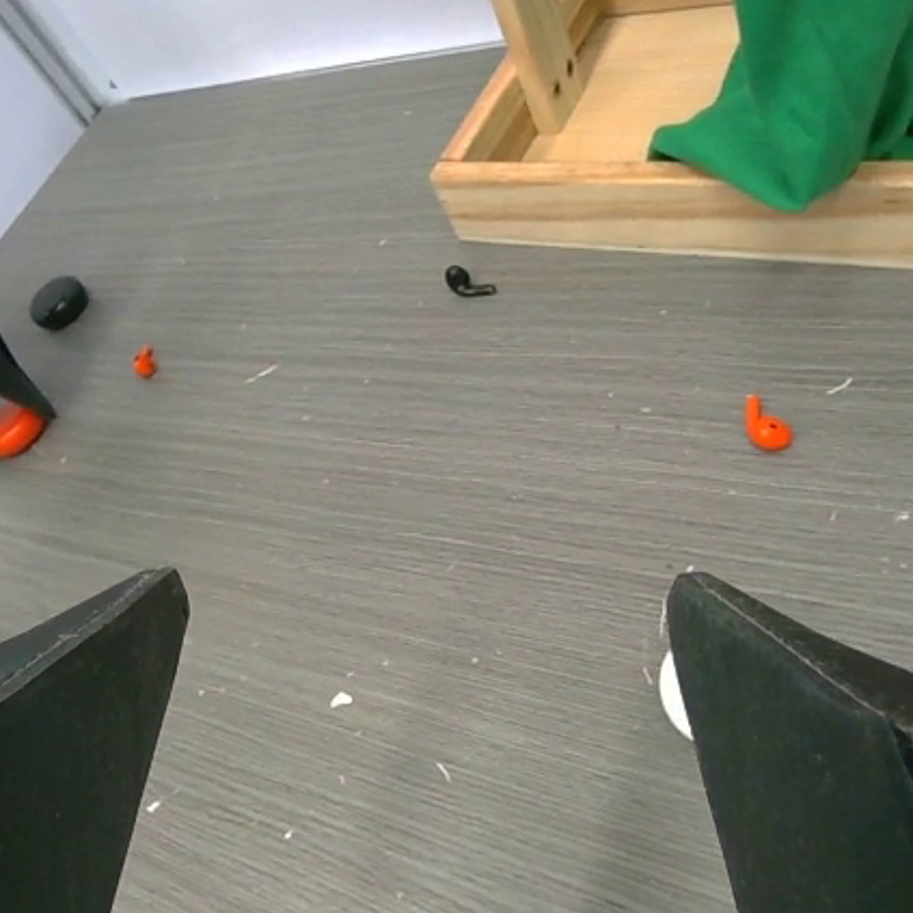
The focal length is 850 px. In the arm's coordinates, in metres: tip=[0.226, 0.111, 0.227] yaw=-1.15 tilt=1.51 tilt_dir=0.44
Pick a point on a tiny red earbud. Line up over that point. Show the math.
Tiny red earbud: pixel (771, 434)
Where the gripper would land: (650, 858)
Error right in the picture ≈ 0.082 m
Error up in the picture ≈ 0.167 m
Picture right, in the arm's axes = (cos(yaw), sin(yaw)) = (cos(-1.15), sin(-1.15)) = (0.408, -0.913)
Picture up, in the arm's axes = (-sin(yaw), cos(yaw)) = (0.913, 0.408)
Move = error right × picture right + error up × picture up = 0.082 × (0.408, -0.913) + 0.167 × (0.913, 0.408) = (0.186, -0.007) m
New position = tip + move = (0.226, 0.111) + (0.186, -0.007) = (0.412, 0.104) m
Distance to move = √(0.186² + (-0.007)²) = 0.186 m
Lined up before moving (within 0.02 m)? 0.186 ≥ 0.02, so no
